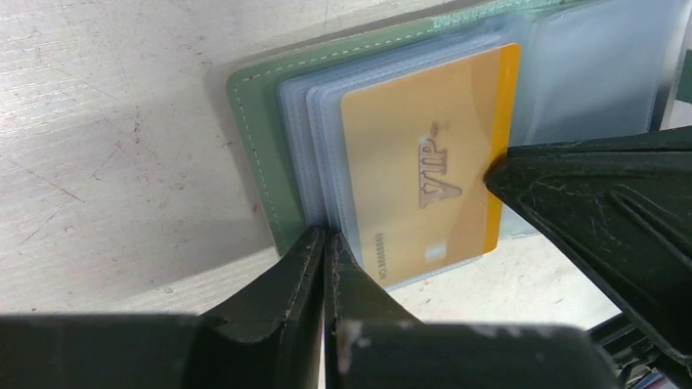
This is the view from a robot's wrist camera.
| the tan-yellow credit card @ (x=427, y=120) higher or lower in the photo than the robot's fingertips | higher |
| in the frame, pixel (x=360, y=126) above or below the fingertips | above |
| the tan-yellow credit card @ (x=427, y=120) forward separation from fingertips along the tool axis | 1.6 centimeters |
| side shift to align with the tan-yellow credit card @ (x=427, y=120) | right: 3.1 centimeters |
